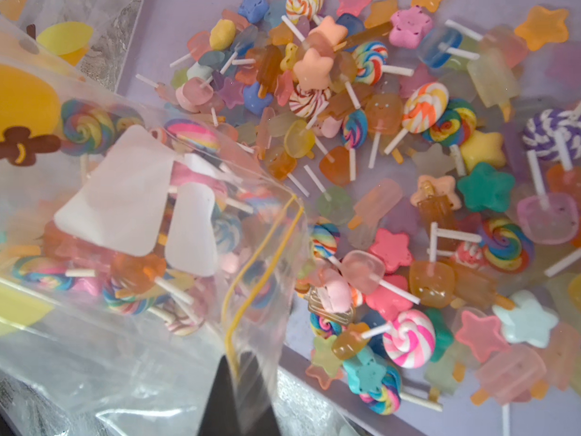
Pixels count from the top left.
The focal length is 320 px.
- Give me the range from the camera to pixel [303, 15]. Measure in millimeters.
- Looks like 212 mm.
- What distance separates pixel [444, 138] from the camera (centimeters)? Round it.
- Roughly 18 cm from the viewpoint.
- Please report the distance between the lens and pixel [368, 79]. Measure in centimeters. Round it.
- Around 20 cm.
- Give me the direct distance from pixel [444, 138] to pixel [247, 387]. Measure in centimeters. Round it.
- approx 16 cm
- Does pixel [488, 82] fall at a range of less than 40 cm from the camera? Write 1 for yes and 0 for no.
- 1
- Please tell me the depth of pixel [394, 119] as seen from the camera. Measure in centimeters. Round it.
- Depth: 19 cm.
